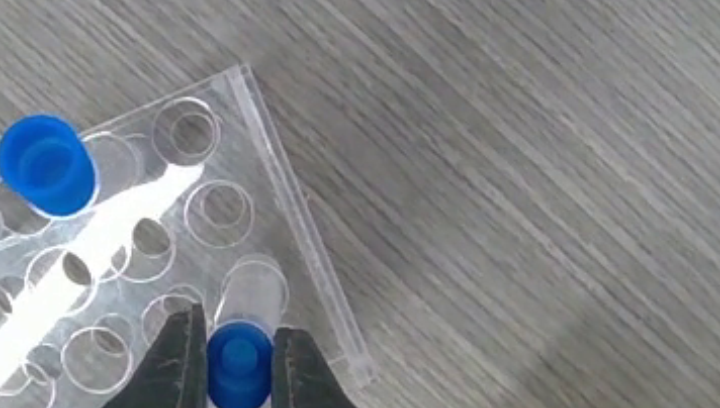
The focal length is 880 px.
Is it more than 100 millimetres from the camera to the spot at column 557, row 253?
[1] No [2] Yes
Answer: 2
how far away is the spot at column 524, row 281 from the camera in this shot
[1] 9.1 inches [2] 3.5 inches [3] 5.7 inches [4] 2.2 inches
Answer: 1
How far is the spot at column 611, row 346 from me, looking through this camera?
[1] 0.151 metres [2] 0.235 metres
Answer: 2
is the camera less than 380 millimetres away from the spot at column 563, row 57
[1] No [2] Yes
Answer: 2
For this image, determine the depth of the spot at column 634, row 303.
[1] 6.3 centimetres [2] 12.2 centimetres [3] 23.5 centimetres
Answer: 3
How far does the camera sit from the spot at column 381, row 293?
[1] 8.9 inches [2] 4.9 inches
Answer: 1
